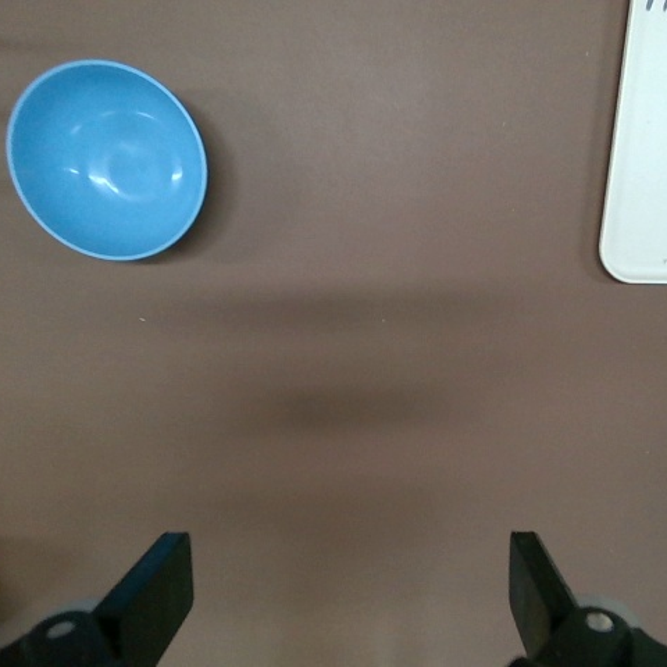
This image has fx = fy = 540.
Lining the jaws up with the blue bowl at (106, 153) requires a translation of 20 cm left and 18 cm up.
The forward offset of the blue bowl from the gripper's fingertips along the tool axis is 26 cm.
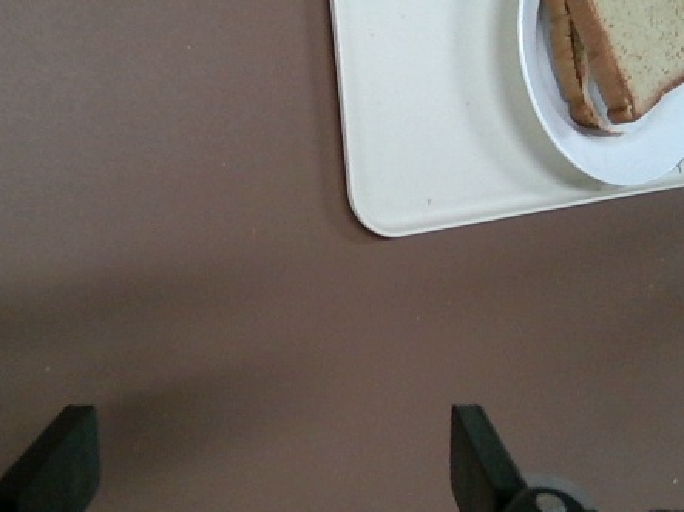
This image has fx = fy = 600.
Lining the jaws up with the plate at (646, 147) requires a translation of 28 cm right and 7 cm up.
The forward offset of the plate at (646, 147) from the gripper's fingertips along the tool axis is 33 cm.
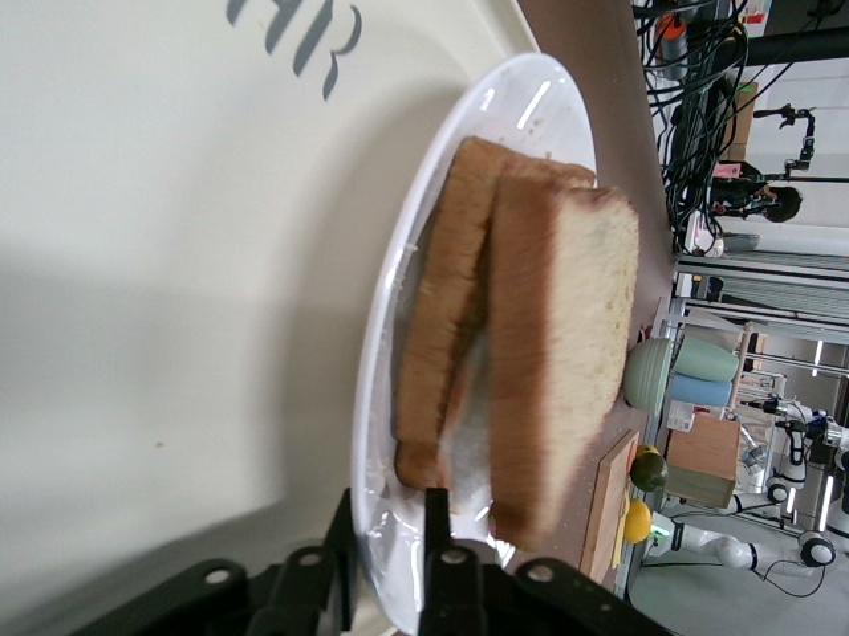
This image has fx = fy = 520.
Lining the jaws up with the plate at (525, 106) requires a translation of 5 cm right and 14 cm up.
The forward offset of the plate from the gripper's fingertips along the tool axis is 4 cm.
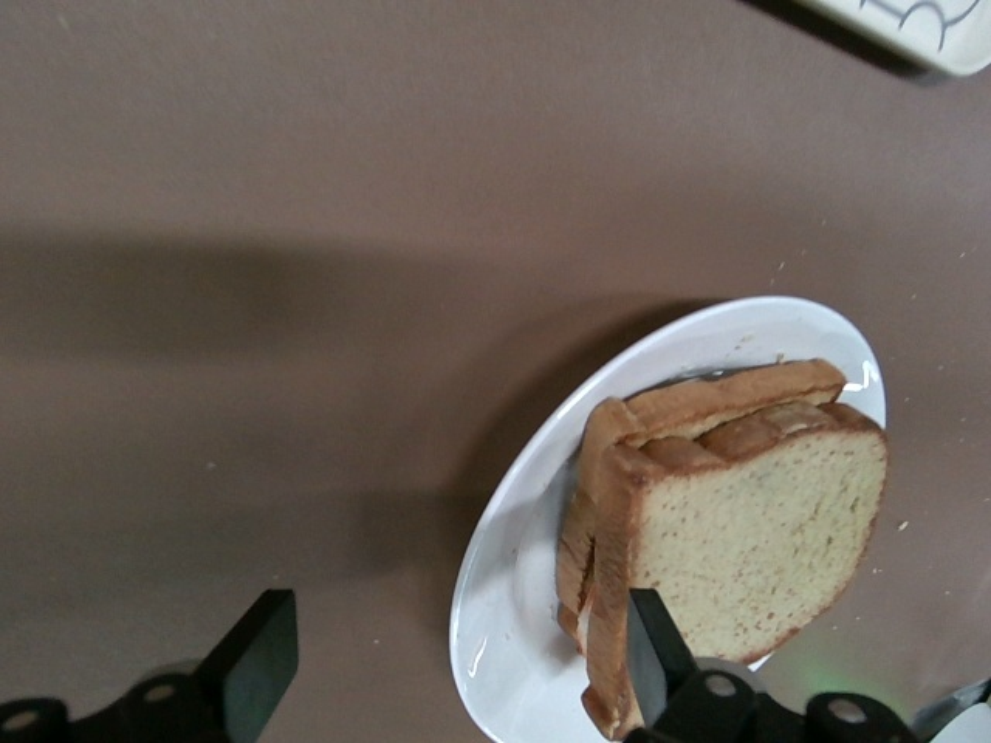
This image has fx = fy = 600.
Lining the jaws up with the plate at (521, 680) requires a translation of 2 cm right and 7 cm down.
The forward offset of the plate at (521, 680) from the gripper's fingertips along the tool axis is 8 cm.
